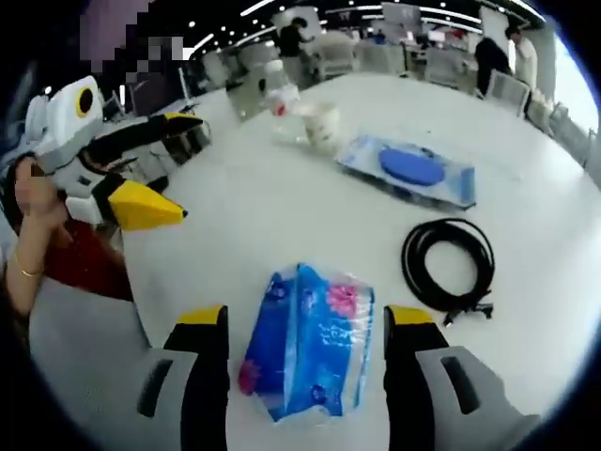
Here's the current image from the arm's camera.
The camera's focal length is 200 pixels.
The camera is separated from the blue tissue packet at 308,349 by 13.4 centimetres.
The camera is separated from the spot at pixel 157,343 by 16.5 centimetres.
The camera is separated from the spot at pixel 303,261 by 20.8 centimetres.
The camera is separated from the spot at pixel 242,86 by 389.5 centimetres.
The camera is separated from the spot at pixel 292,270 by 20.4 centimetres.
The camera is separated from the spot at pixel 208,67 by 330.0 centimetres.
